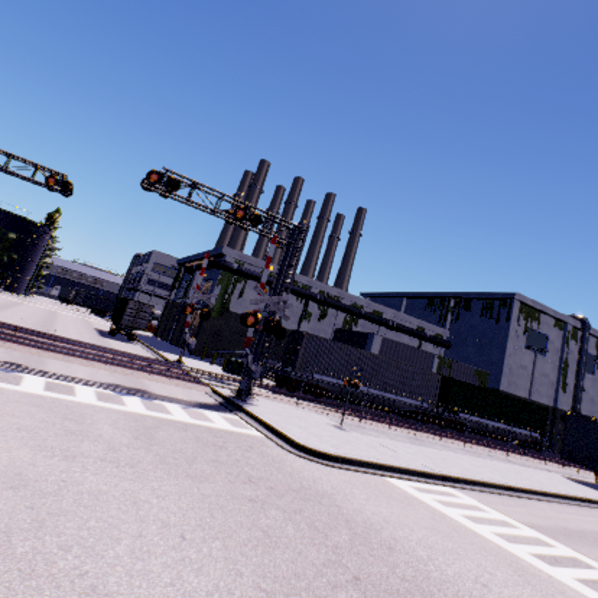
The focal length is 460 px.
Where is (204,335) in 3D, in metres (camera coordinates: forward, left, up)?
(46.05, 8.66, -3.25)

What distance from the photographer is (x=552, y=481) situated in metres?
23.3

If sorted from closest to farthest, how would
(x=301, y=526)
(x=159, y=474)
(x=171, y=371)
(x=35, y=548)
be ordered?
1. (x=35, y=548)
2. (x=301, y=526)
3. (x=159, y=474)
4. (x=171, y=371)

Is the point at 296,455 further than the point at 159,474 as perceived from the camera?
Yes

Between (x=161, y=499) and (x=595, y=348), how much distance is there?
6431 centimetres

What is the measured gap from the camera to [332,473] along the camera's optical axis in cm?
1337

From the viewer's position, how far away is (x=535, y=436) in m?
40.6

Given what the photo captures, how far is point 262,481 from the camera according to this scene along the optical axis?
421 inches

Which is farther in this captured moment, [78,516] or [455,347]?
[455,347]

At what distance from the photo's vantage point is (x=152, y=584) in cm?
564

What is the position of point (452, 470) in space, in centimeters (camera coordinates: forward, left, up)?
(1793, -590, -634)

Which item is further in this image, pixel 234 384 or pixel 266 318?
pixel 234 384

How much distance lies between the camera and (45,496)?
717cm

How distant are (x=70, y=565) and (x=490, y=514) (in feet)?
37.7

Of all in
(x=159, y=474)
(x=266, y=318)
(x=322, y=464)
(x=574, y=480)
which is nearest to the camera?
(x=159, y=474)

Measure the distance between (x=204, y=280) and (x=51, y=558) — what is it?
159 ft

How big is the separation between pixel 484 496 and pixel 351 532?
29.9 ft

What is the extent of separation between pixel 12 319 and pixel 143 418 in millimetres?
24587

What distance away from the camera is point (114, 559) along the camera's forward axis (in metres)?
5.95

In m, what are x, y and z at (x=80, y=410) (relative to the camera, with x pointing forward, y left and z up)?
(12.71, 5.36, -2.69)

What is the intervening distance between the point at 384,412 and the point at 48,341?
23400 mm

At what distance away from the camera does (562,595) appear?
852 cm

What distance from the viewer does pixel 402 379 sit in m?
34.7
